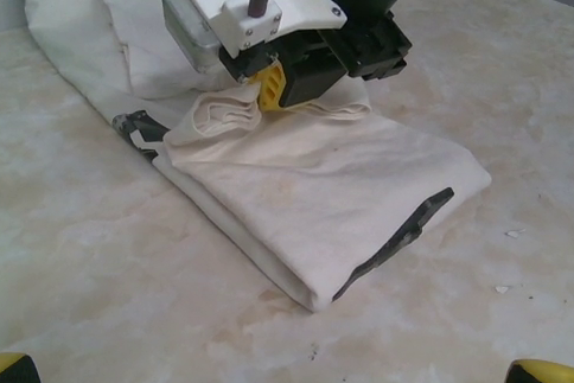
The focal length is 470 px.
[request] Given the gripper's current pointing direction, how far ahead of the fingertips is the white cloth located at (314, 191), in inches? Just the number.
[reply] 7.9
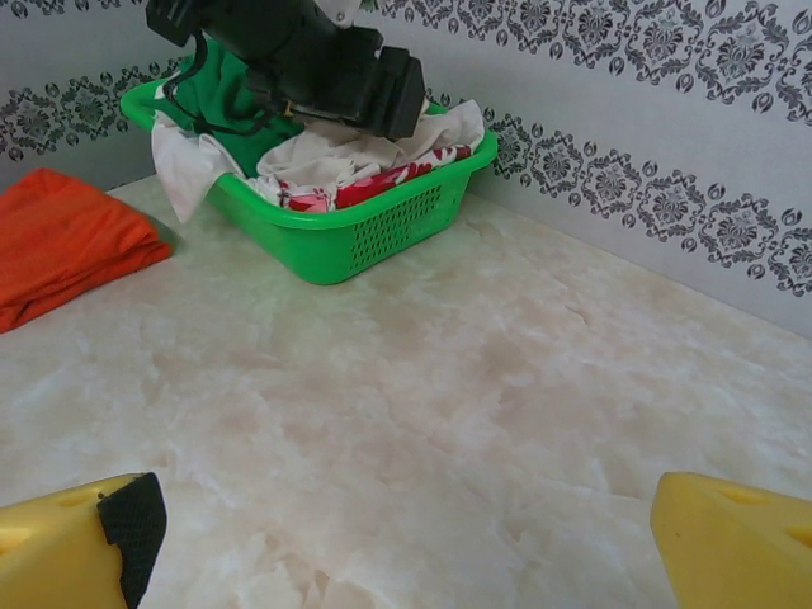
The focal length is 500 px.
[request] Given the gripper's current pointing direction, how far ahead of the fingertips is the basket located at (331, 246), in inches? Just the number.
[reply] 12.9
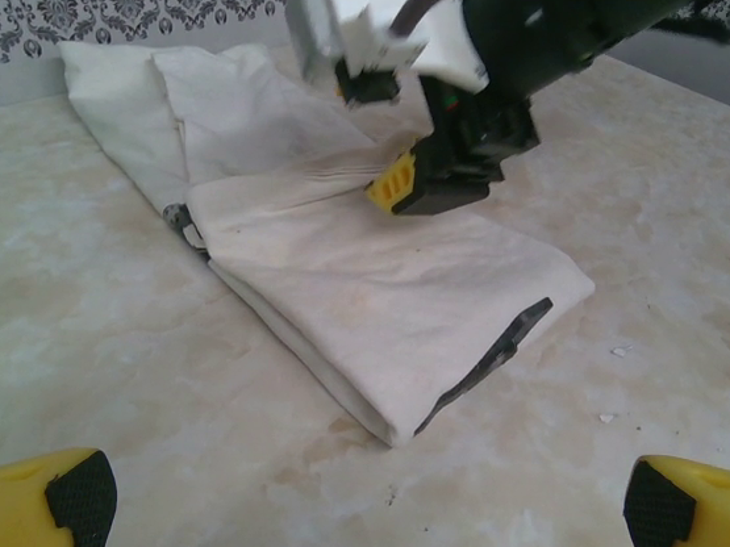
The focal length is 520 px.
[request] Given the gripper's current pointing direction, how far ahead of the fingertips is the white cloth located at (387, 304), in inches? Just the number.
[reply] 7.1
